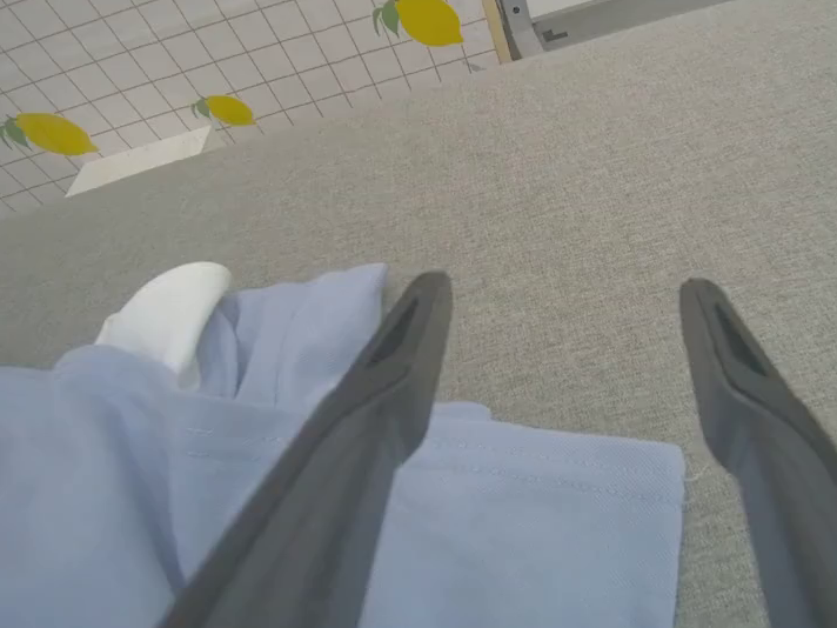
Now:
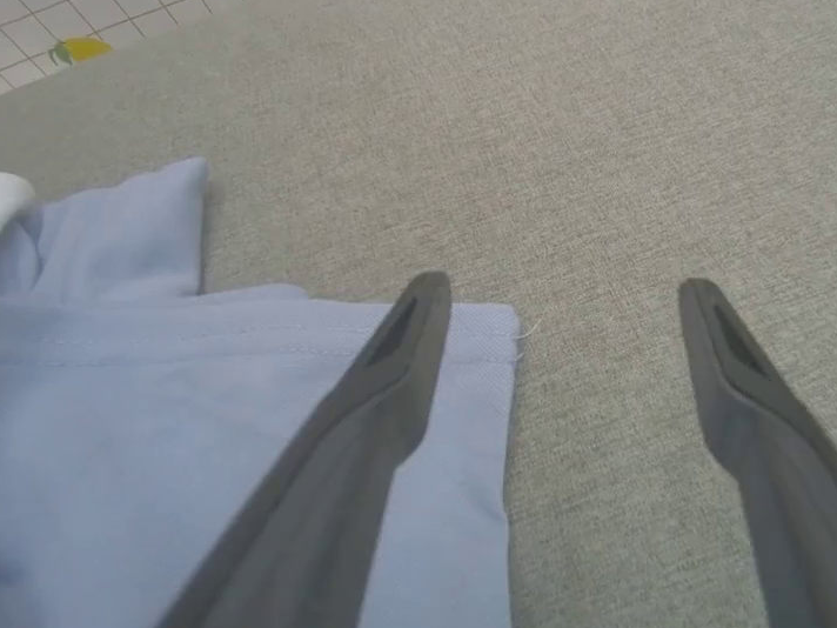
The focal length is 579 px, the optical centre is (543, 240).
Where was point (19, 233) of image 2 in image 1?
[218, 314]
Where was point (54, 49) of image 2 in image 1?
[196, 104]
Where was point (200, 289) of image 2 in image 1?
hidden
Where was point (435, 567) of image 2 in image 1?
out of view
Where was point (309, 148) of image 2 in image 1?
[473, 257]
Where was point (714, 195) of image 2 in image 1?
out of view
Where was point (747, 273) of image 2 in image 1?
out of view
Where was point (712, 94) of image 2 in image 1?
out of view
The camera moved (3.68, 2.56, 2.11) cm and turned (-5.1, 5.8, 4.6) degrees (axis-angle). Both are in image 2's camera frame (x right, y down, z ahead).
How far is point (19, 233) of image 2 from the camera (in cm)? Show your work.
Match in image 1: (218, 314)
Lens distortion: too large to triangulate
Depth by eye: about 21.2 cm
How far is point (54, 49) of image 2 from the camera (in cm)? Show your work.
Match in image 1: (196, 104)
Lens distortion: too large to triangulate
Depth by eye: about 70.1 cm
